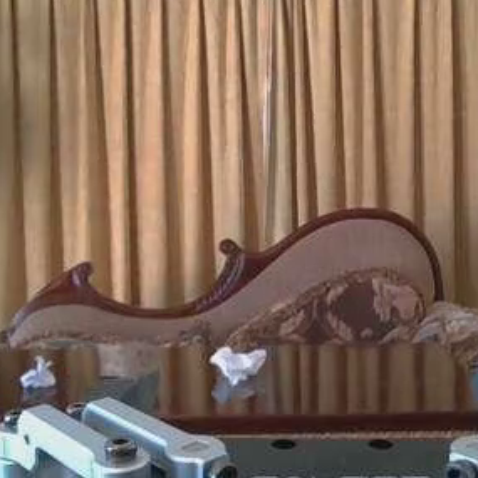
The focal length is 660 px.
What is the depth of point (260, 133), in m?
3.06
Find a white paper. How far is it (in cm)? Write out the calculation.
Pixel: (237, 368)
Endpoints: (213, 365), (258, 367)
Span in pixels = sqrt((258 - 213)^2 + (367 - 365)^2) = 45 px
Actual span ≈ 7.9 cm
Distance = focal length * actual span / span in pixels = 660 * 7.9 / 45 = 115.9 cm
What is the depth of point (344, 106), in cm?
310.6
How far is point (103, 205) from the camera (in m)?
3.10
